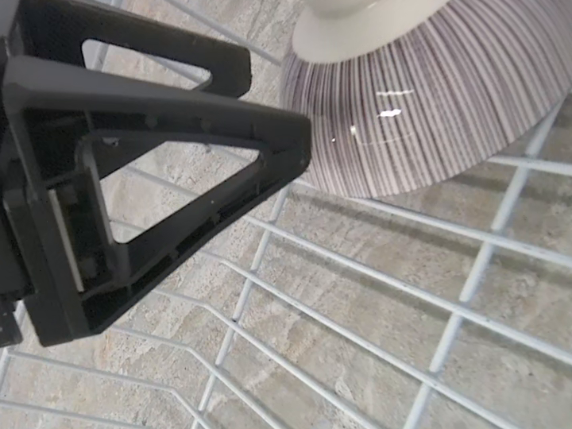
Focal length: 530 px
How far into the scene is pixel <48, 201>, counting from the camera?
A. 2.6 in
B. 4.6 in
B
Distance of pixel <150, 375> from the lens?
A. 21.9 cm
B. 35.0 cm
B
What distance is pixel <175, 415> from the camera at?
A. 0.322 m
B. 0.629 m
A
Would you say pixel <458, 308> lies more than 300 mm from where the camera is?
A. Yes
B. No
B
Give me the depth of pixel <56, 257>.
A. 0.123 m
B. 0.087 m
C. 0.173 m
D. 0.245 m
A
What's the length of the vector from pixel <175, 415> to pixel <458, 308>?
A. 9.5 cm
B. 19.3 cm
B
